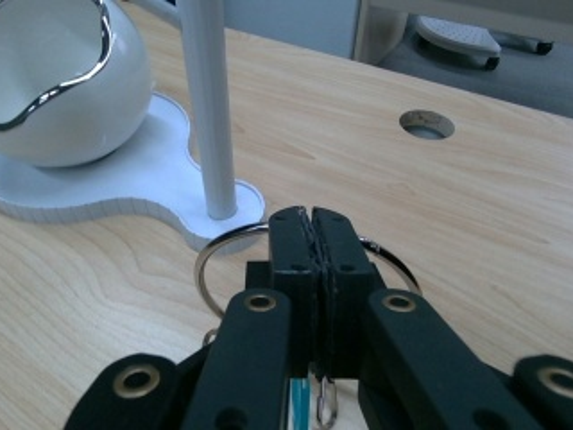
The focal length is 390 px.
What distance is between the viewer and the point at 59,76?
12.15 inches

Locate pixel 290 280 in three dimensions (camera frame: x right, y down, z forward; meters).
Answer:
(0.001, 0.013, 0.080)

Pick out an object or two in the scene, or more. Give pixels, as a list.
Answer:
- metal key ring (206, 257)

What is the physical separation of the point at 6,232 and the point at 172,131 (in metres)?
0.143

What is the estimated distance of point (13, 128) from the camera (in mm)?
227

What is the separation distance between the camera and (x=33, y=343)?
8.08 inches

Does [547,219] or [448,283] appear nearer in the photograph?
[448,283]

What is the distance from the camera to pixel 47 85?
0.308m

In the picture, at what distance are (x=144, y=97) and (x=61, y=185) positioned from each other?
0.087m

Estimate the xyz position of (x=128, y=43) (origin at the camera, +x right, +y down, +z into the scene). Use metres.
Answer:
(-0.105, -0.113, 0.252)

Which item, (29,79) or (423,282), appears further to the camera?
(29,79)

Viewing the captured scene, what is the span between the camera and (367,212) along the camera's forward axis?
281 mm

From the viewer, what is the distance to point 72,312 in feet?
0.718

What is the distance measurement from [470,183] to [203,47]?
229mm

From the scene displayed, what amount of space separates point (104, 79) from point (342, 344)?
23.0 cm

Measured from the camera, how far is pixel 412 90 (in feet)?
1.340

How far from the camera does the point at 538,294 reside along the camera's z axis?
0.236 m
